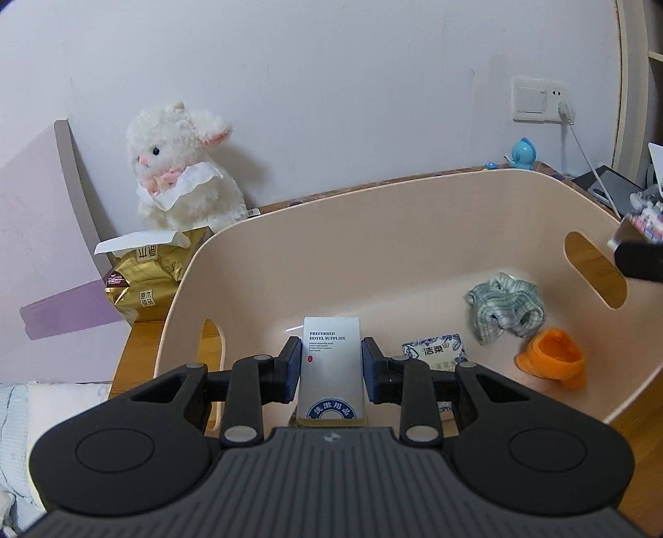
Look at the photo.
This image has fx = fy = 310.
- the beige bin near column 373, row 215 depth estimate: 0.236 m
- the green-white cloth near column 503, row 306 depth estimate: 0.206 m
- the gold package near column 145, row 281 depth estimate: 0.309 m
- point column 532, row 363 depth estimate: 0.190 m
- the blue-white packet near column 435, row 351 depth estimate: 0.212 m
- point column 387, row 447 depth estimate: 0.056 m
